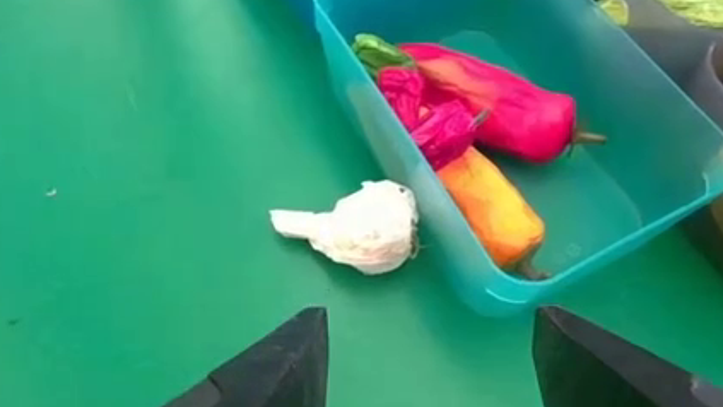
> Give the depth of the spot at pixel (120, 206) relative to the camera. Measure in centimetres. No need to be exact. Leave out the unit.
29
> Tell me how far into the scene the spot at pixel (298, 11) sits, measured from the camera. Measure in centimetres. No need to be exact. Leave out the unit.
35
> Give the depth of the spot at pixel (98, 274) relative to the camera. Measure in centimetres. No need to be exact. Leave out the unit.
27
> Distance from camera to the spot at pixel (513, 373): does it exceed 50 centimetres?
no
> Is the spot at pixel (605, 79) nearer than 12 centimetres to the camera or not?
no
